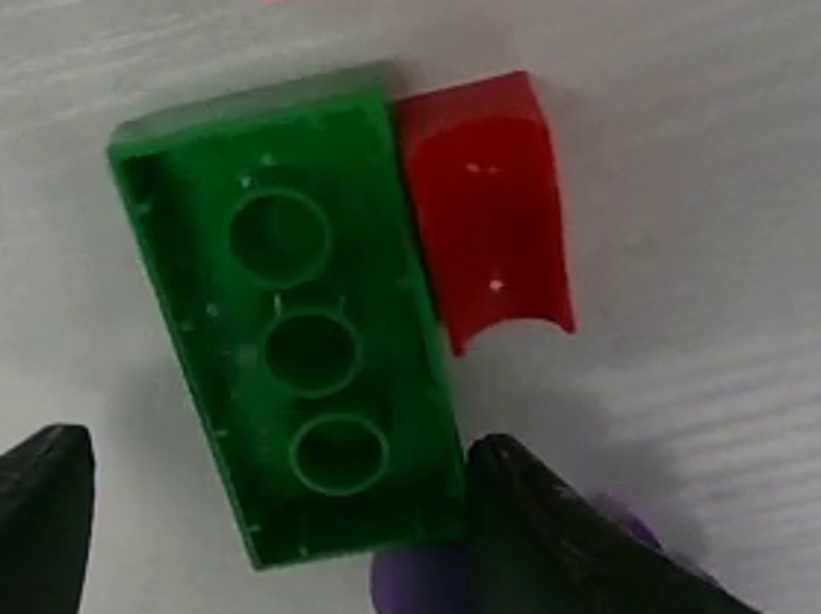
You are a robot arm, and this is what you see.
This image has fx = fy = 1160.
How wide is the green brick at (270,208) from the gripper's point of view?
I'd estimate 3.0 cm.
